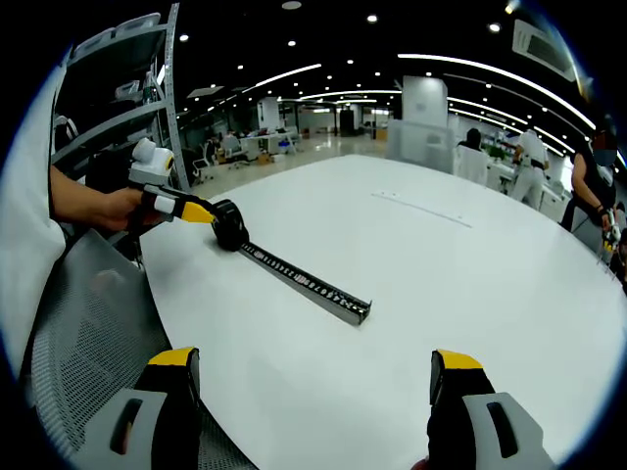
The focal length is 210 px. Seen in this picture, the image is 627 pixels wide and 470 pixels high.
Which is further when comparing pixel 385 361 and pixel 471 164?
pixel 471 164

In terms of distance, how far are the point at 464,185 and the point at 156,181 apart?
0.887 m

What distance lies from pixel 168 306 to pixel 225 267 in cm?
12.0

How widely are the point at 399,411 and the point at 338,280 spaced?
18.2 centimetres

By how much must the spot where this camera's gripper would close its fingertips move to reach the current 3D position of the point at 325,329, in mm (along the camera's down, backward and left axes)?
(26, -90, -7)

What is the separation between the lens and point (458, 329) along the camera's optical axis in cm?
18.9

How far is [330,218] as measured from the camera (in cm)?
42.4

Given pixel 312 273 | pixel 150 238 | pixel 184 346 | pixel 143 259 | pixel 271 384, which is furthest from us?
pixel 150 238

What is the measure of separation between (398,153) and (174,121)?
4.290ft

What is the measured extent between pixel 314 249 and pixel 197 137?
612.3 centimetres

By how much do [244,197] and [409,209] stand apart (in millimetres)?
478

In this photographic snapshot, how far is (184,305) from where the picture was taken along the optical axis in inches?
9.95

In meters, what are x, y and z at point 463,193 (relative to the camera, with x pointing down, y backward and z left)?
(-0.182, -0.534, -0.481)

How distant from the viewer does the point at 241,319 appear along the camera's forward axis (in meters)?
0.230

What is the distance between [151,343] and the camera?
0.206 m

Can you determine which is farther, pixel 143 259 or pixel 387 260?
pixel 143 259

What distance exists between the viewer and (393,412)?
132 mm

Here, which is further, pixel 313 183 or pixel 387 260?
pixel 313 183

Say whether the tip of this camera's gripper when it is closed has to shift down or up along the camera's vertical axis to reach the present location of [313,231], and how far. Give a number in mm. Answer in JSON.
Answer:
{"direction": "up", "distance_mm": 95}

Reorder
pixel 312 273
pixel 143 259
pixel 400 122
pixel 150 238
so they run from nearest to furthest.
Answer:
pixel 312 273 < pixel 143 259 < pixel 150 238 < pixel 400 122

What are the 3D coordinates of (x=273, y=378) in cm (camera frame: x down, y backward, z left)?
(12.4, -16.9, 4.0)

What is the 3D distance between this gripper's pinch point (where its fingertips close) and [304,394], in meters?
0.078

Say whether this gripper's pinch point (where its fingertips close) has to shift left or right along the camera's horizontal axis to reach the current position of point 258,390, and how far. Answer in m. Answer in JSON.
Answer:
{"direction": "left", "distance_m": 0.059}

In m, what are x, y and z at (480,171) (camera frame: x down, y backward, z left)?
(-0.634, -1.216, -1.346)

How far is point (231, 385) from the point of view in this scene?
0.526ft

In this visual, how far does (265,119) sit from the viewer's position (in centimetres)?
501.4

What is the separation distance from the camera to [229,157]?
14.741ft
